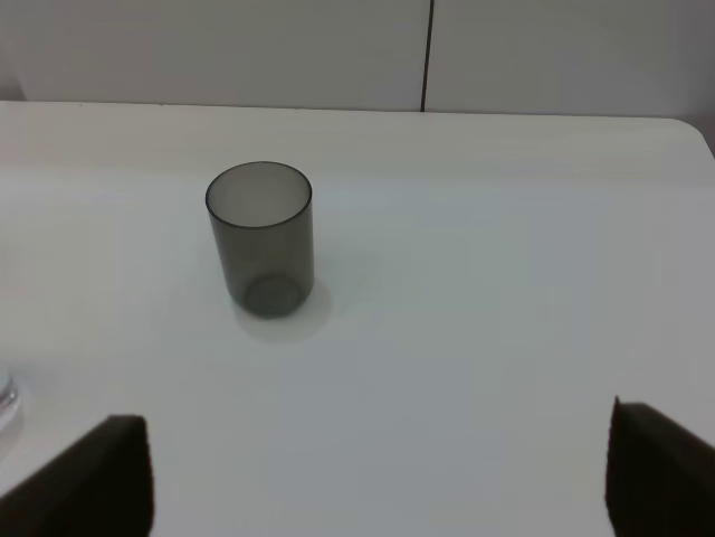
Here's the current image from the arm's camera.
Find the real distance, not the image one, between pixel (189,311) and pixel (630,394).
Approximately 0.299 m

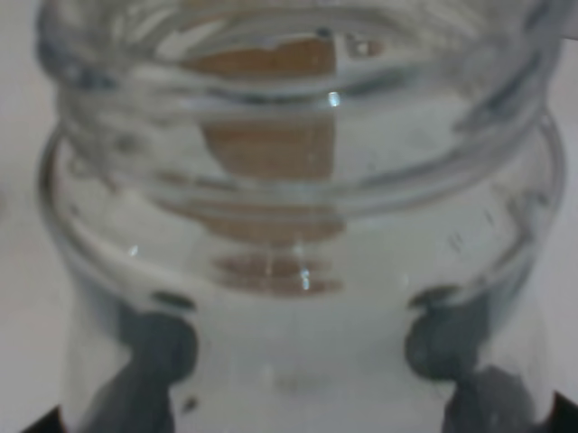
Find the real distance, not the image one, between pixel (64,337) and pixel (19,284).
Approximately 0.038 m

